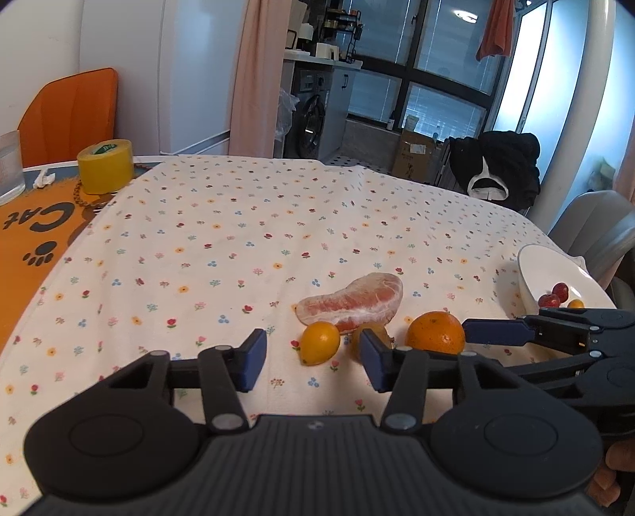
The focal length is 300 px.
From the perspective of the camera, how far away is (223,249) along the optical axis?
0.812 ft

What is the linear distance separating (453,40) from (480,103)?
2.054 feet

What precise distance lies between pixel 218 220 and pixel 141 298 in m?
0.121

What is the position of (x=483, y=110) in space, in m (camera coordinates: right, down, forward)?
(1.515, -1.391, 2.058)

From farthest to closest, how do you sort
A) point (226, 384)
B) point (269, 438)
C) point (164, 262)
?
point (164, 262)
point (226, 384)
point (269, 438)

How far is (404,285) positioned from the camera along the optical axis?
0.821 feet

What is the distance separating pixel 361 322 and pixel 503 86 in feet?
8.800

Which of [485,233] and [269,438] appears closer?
[269,438]

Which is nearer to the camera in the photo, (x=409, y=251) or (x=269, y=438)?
(x=269, y=438)

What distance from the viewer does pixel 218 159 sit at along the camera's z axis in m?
0.402

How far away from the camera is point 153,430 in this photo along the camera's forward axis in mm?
51

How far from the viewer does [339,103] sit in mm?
2098

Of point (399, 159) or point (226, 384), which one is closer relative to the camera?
point (226, 384)

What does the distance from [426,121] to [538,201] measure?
5.559ft

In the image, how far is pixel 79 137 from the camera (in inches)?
24.41

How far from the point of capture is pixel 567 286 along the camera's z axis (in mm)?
254

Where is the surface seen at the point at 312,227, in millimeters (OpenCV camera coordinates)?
(-2, -38, 292)

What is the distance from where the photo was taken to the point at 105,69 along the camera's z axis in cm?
59.0

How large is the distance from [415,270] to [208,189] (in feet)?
0.809

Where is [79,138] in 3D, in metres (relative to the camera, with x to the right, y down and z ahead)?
(-0.716, -0.387, 0.621)

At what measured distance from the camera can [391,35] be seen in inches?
78.16

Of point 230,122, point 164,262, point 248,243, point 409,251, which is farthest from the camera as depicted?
point 230,122

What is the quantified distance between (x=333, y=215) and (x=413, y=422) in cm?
26.3
